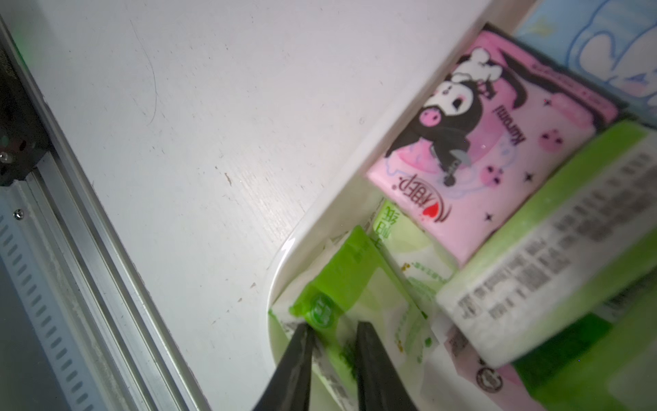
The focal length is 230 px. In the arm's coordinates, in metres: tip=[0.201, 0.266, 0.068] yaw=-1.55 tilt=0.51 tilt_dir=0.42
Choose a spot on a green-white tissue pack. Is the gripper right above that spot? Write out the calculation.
Green-white tissue pack: at (355, 285)
Where the gripper would land: (330, 335)
Error right in the image ≈ 0.010 m
Error up in the image ≈ 0.019 m
Image right, in the arm's axes = (cos(yaw), sin(yaw)) = (cos(-1.55), sin(-1.55)) = (0.021, -1.000)
Image up, in the arm's axes = (-sin(yaw), cos(yaw)) = (1.000, 0.021)
Move = error right × image right + error up × image up = 0.010 × (0.021, -1.000) + 0.019 × (1.000, 0.021) = (0.019, -0.010) m
Target = tip + move = (0.201, 0.266) + (0.019, -0.010) = (0.220, 0.256) m
Length of the move = √(0.019² + (-0.010)²) = 0.021 m
Lined up (within 0.02 m)? 0.021 ≥ 0.02, so no
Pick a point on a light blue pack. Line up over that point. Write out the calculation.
Light blue pack: at (586, 46)
Where the gripper would land: (330, 335)
Error right in the image ≈ 0.088 m
Error up in the image ≈ 0.101 m
Image right, in the arm's axes = (cos(yaw), sin(yaw)) = (cos(-1.55), sin(-1.55)) = (0.021, -1.000)
Image up, in the arm's axes = (-sin(yaw), cos(yaw)) = (1.000, 0.021)
Move = error right × image right + error up × image up = 0.088 × (0.021, -1.000) + 0.101 × (1.000, 0.021) = (0.103, -0.086) m
Target = tip + move = (0.201, 0.266) + (0.103, -0.086) = (0.304, 0.180) m
Length of the move = √(0.103² + (-0.086)²) = 0.134 m
Lined up to begin with (within 0.02 m)? 0.134 ≥ 0.02, so no
